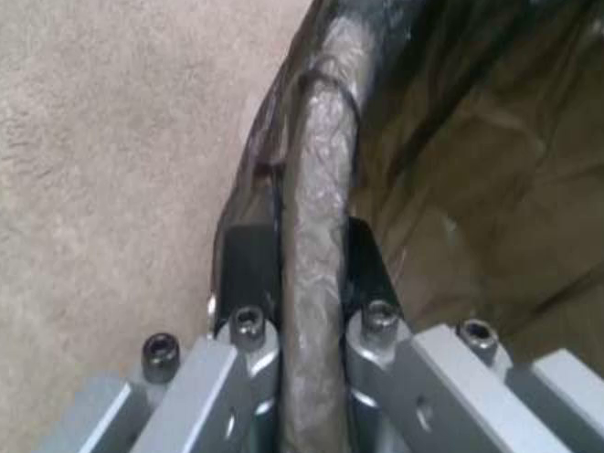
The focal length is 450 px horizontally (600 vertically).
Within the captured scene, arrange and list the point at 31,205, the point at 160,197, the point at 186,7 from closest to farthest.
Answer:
the point at 31,205
the point at 160,197
the point at 186,7

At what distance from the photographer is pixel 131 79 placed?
1.103 ft

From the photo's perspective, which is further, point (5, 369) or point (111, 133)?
point (111, 133)

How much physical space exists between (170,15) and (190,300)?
7.59 inches

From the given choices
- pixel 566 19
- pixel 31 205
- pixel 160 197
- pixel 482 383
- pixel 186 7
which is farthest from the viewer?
pixel 186 7

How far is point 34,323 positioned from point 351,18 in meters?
0.227

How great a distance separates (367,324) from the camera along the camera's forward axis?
0.348 ft

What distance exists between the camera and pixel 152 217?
312mm

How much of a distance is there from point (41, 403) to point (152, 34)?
23.1 cm

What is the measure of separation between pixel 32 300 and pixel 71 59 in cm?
14.1

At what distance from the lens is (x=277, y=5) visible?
1.527 feet

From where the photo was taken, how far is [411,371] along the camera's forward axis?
0.092m

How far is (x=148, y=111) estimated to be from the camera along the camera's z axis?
1.107ft

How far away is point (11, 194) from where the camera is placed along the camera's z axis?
0.262 metres

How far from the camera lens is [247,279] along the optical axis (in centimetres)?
11.7

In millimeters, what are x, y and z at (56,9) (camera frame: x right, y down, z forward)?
(-188, -124, 316)

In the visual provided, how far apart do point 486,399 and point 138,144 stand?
0.296 meters

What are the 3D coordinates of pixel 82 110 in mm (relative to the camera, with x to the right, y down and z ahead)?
(-159, -63, 306)

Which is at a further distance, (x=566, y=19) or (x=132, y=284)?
(x=132, y=284)

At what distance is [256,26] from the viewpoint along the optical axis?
17.27 inches

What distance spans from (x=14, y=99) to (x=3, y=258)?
88 millimetres

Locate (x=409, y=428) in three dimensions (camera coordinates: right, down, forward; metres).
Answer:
(0.021, 0.031, 0.096)

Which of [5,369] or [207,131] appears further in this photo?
[207,131]
